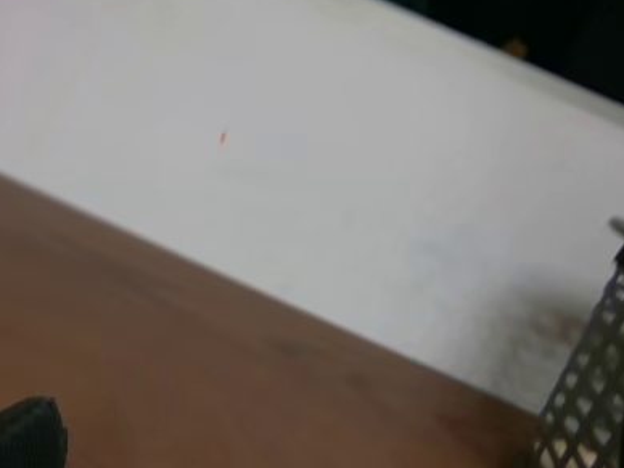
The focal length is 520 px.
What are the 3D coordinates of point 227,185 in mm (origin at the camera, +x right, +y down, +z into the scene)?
(-104, -59, 648)

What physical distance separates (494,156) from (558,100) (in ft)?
0.285

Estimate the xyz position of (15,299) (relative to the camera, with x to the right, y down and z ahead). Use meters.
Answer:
(-0.276, 0.062, 0.482)

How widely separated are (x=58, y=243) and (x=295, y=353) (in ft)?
0.978

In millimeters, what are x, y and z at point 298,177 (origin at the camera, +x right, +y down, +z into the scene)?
(-16, -67, 631)

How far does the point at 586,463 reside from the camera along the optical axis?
1.307 feet

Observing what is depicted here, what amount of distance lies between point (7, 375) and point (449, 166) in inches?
18.86

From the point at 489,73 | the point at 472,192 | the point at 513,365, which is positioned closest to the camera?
the point at 489,73

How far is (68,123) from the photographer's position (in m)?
0.656

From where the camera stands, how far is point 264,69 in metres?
0.600

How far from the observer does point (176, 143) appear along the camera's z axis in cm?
64.2

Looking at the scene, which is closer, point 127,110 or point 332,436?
point 332,436

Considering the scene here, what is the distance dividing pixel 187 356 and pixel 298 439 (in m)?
0.134

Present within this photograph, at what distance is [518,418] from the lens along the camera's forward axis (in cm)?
64.6

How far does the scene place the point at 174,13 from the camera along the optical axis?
0.597m

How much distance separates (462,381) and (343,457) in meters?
0.271

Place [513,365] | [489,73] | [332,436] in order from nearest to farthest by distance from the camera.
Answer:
1. [332,436]
2. [489,73]
3. [513,365]

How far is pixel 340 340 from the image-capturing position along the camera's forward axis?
65.2 centimetres

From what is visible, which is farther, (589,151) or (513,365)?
(513,365)

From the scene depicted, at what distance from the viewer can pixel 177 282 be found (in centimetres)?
62.5

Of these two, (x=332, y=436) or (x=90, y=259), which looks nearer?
(x=332, y=436)

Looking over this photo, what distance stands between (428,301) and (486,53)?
0.295 m

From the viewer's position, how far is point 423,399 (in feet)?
1.979
